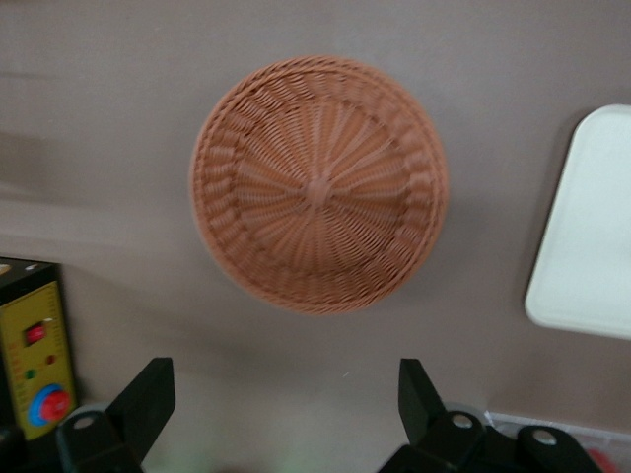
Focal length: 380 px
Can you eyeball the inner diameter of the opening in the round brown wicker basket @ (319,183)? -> 10.9 inches
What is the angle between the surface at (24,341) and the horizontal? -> 89 deg
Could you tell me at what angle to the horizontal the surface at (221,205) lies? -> 56 deg
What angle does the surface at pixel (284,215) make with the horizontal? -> 4 deg
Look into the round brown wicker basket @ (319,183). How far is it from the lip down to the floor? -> 1.9 inches
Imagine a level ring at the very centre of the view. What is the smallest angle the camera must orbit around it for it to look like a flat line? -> 72 deg
